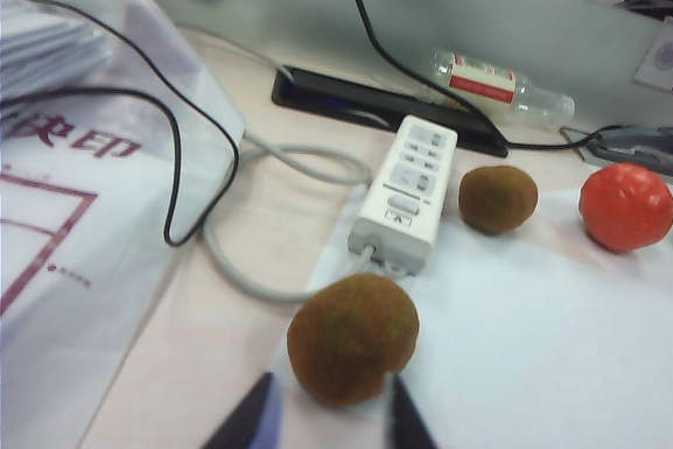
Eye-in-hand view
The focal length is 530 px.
Are the gripper and the kiwi at (353,332) aligned to within 4.7 cm? (yes/no) -> No
Along the approach axis only, how far from the fingertips to the white power strip? No need to be exact. -> Estimated 23 cm.
gripper has to go right for the white power strip? (yes/no) -> Yes
